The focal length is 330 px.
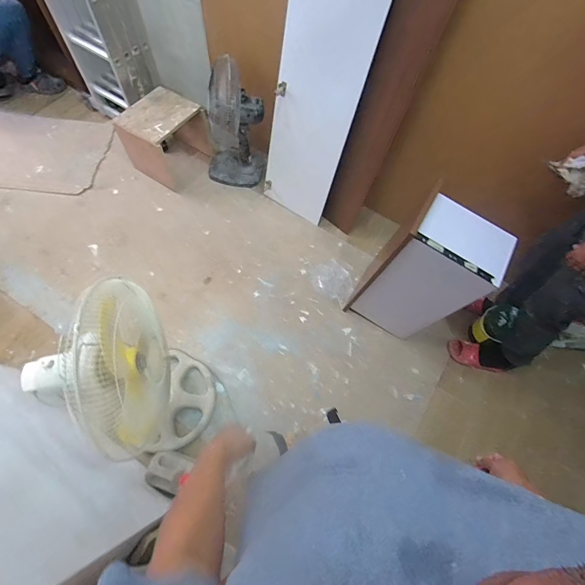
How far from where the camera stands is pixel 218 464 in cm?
51.0

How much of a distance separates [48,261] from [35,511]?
4.771ft

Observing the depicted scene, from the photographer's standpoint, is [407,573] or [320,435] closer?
[407,573]

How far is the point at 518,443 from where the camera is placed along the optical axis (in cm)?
159.8

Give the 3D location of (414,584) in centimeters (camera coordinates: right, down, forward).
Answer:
(7.4, 17.7, 20.1)

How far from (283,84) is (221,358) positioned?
49.55 inches

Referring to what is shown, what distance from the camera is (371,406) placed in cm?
151.2

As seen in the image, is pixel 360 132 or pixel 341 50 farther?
pixel 360 132

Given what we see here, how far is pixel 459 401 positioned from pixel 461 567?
1.567 meters

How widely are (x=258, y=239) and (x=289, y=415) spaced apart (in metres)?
0.937

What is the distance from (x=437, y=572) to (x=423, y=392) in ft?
4.844

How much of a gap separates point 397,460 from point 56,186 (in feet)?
7.636

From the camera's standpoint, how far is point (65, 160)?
2.030 meters

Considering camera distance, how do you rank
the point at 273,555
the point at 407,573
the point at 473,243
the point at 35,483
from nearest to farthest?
1. the point at 407,573
2. the point at 273,555
3. the point at 35,483
4. the point at 473,243

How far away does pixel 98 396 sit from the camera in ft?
2.407

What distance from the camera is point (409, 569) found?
0.692 feet

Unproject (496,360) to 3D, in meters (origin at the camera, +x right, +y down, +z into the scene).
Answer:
(0.996, 0.331, 1.616)

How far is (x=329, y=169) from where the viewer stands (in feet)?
5.388

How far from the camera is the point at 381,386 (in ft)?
5.119

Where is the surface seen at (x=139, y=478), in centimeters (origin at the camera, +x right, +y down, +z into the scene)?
(-52.5, 63.9, 114.0)

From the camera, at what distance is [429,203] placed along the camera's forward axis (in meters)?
1.186

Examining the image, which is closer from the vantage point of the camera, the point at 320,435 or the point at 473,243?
the point at 320,435

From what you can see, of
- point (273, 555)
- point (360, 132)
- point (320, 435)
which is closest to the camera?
point (273, 555)
